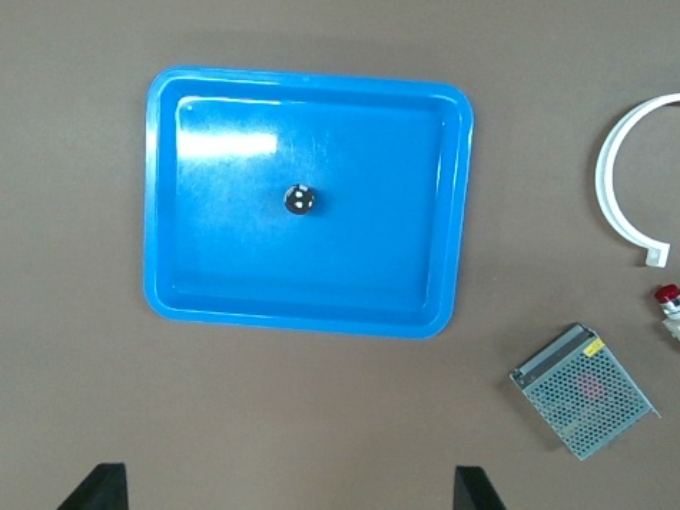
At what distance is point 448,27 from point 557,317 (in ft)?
1.100

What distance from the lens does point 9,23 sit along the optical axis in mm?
586

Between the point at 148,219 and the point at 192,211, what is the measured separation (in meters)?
0.049

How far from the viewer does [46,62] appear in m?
0.591

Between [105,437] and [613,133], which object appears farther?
[105,437]

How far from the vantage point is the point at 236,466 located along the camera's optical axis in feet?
2.118

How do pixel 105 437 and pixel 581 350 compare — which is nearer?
pixel 581 350

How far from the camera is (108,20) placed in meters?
0.587

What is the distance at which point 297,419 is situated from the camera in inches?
25.18

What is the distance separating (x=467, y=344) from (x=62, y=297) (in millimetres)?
465

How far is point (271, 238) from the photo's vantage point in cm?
61.5

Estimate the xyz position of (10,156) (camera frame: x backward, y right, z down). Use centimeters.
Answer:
(-60.2, -36.1, -10.7)

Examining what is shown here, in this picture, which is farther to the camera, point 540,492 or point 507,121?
point 540,492

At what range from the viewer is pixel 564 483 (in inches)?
25.64

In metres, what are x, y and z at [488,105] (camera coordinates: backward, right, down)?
(-0.601, 0.157, -0.158)

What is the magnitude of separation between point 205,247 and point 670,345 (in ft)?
1.768

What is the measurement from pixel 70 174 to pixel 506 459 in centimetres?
59.4

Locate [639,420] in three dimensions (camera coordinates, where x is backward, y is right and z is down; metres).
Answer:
(-0.644, 0.350, 0.194)

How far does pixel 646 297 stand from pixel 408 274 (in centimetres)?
26.9

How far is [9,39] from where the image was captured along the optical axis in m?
0.588

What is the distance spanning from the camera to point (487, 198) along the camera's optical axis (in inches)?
24.10
